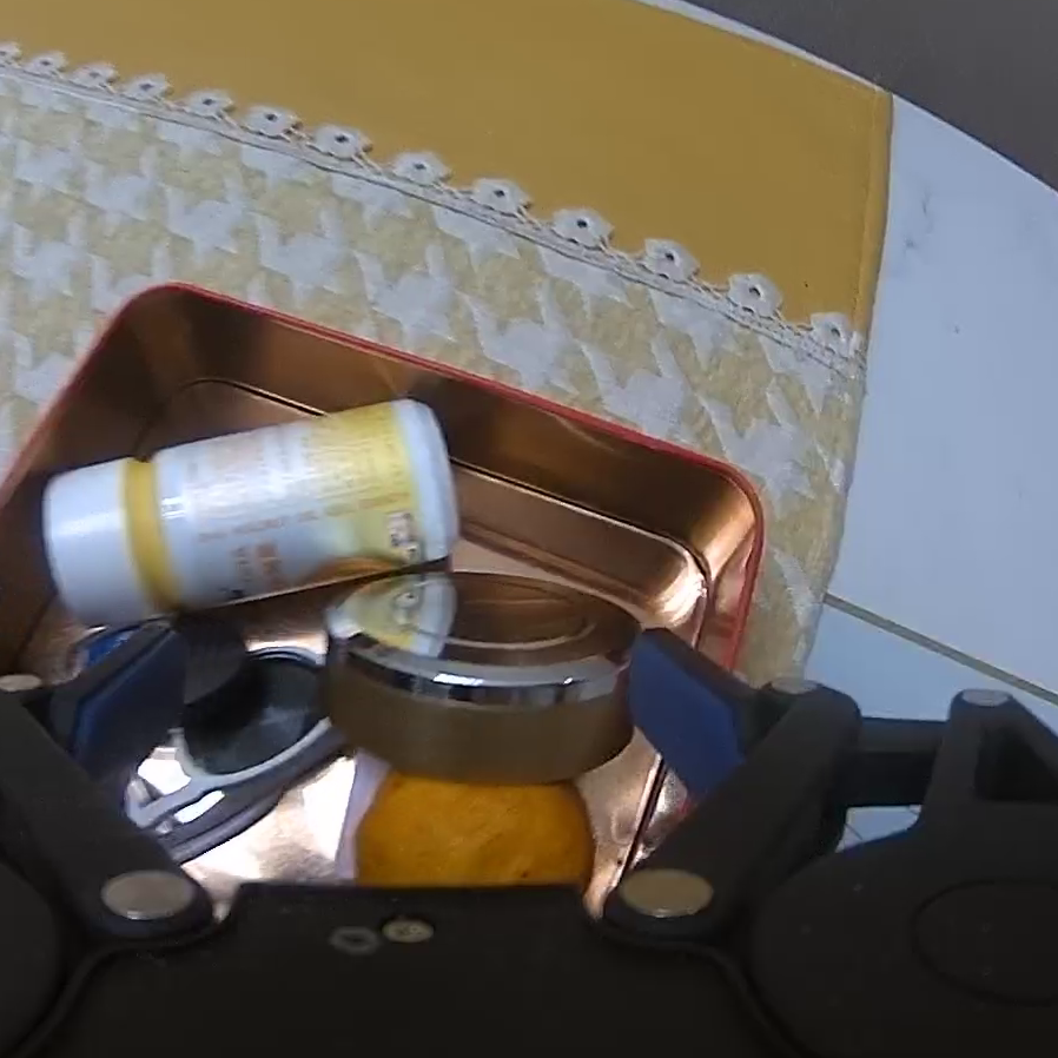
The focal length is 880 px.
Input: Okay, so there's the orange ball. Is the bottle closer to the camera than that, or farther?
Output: farther
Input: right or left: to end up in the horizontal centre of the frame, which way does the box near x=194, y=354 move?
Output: right
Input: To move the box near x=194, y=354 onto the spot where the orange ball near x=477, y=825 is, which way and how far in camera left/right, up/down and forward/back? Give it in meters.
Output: right 0.076, down 0.093, back 0.114
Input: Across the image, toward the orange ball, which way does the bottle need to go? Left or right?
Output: right
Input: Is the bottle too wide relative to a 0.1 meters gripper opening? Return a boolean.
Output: False
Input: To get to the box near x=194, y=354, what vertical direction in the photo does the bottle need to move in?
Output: up
